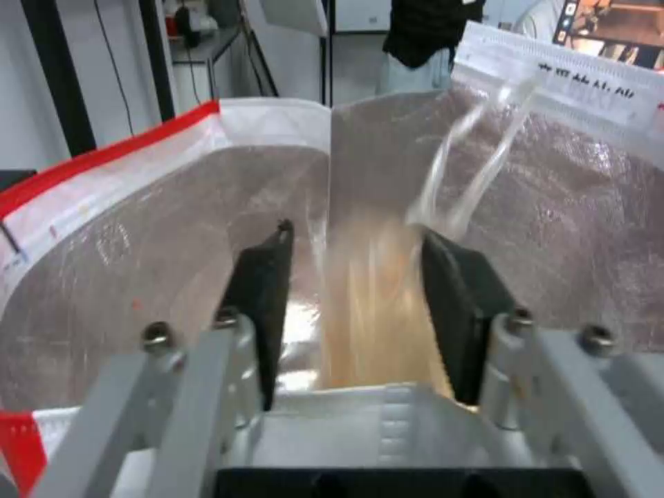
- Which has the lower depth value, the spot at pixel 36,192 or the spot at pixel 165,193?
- the spot at pixel 36,192
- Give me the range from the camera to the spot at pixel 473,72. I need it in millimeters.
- approx. 238 mm
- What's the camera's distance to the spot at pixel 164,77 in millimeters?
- approx. 1239 mm
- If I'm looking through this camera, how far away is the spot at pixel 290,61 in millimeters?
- approx. 2475 mm
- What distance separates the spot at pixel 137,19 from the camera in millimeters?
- approx. 1102 mm
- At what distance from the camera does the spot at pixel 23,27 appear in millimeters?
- approx. 722 mm
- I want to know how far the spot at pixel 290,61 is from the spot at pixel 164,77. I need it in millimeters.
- approx. 1391 mm
